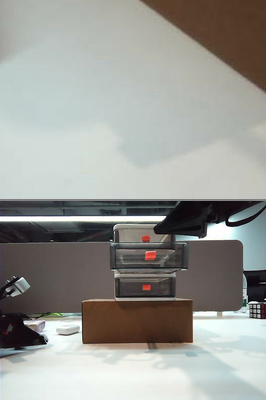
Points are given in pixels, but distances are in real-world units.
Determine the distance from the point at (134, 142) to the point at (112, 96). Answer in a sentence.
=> The actual distance between the point at (134, 142) and the point at (112, 96) is close to 1.9 centimetres.
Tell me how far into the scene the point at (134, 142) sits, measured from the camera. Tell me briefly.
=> The point at (134, 142) sits 14.0 centimetres from the camera.
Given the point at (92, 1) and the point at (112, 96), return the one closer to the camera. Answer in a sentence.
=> Of the point at (92, 1) and the point at (112, 96), the one in front from the camera's view is the point at (112, 96).
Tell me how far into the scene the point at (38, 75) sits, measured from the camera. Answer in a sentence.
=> From the lens, the point at (38, 75) is about 15.3 centimetres away.
